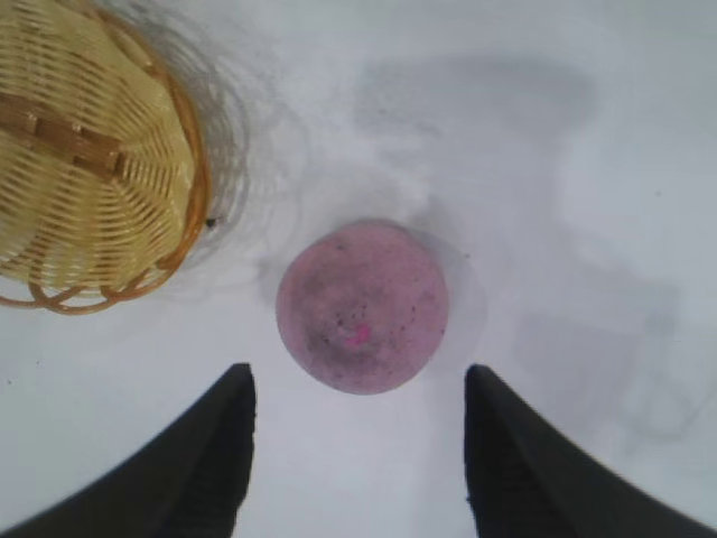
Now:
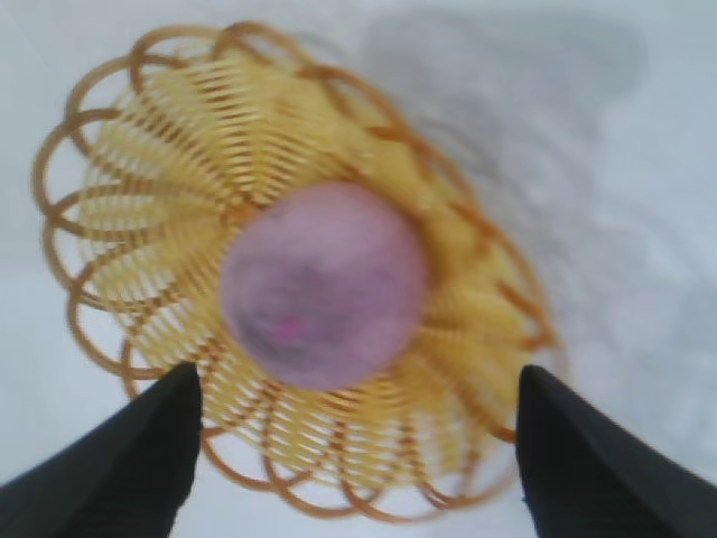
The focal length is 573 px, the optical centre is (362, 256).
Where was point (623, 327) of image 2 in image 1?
[310, 96]
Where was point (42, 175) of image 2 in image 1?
out of view
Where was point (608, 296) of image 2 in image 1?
[290, 73]
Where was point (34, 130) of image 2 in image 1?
out of view
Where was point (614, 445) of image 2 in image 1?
on the gripper
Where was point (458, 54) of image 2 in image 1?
out of view
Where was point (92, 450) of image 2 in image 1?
on the gripper
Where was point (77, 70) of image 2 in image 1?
out of view
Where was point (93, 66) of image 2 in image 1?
out of view
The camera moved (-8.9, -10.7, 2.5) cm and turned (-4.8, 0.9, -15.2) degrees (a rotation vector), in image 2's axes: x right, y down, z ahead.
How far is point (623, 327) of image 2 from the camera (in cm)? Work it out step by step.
Match in image 1: (310, 96)
Lens distortion: small
Corrected for the turn = (310, 96) rotated by (4.8, -0.9, 15.2) degrees = (351, 34)
Parallax in y = 34 - 327 = -293 px
Pixels from centre = 34 - 256 = -222 px
Depth = (focal length * move down - pixels from centre * move ahead) / parallax = (573 * (-10.7) - (-222) * 2.5) / (-293) = (-6131.1 - (-555)) / (-293) = -5576.1 / (-293) = 19.0 cm
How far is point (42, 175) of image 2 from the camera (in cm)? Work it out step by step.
Match in image 1: out of view, so can't triangulate
Depth by eye ~ 22.3 cm
